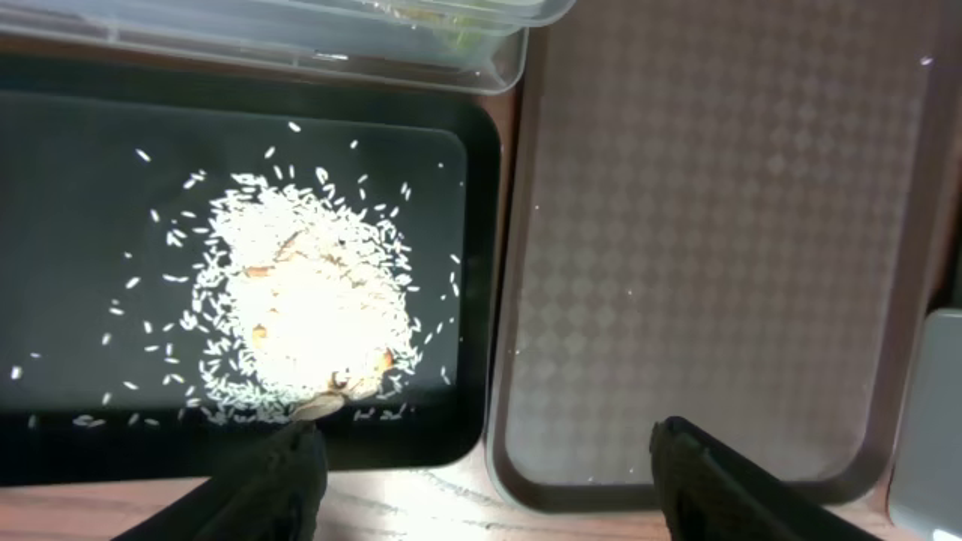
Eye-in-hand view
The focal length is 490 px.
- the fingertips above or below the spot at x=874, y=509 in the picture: above
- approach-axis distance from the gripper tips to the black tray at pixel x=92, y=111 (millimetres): 176
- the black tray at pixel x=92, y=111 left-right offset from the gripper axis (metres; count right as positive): -0.19
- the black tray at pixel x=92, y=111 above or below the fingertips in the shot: above
